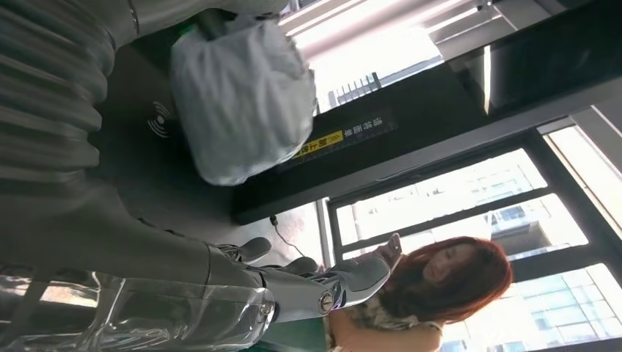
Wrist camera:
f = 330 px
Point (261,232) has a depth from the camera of 23.5 inches.
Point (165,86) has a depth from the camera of 18.4 inches.
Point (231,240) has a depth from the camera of 19.7 inches.
